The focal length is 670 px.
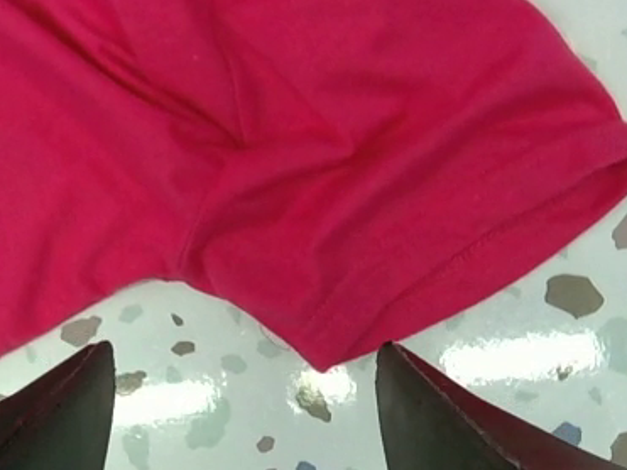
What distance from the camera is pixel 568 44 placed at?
25.4 centimetres

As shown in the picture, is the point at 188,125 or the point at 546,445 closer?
the point at 546,445

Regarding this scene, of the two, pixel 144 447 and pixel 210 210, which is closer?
pixel 210 210

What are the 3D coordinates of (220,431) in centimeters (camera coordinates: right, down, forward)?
(-4.0, 8.5, 28.0)

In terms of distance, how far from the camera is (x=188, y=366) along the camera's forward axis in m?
0.279

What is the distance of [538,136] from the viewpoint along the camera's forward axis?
9.94 inches

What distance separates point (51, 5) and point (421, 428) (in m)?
0.238

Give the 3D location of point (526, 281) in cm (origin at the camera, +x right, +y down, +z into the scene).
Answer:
(8.1, 1.8, 26.2)

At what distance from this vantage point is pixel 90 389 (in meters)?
0.123

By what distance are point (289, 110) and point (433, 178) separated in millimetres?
61

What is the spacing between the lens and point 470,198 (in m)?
0.257

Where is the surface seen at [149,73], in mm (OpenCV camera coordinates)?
(-65, -64, 264)

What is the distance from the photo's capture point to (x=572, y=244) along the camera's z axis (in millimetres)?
260

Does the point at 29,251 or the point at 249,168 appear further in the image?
the point at 29,251

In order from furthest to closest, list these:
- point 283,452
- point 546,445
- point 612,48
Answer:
point 283,452, point 612,48, point 546,445

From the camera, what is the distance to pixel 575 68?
24.5cm

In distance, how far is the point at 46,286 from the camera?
279 mm

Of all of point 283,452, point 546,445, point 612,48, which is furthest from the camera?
point 283,452

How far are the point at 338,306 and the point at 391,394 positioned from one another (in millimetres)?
126

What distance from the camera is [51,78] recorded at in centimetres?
26.9

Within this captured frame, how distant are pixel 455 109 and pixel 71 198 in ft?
0.517

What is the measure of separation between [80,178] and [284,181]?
8.7cm

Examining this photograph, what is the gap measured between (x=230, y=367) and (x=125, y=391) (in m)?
0.049
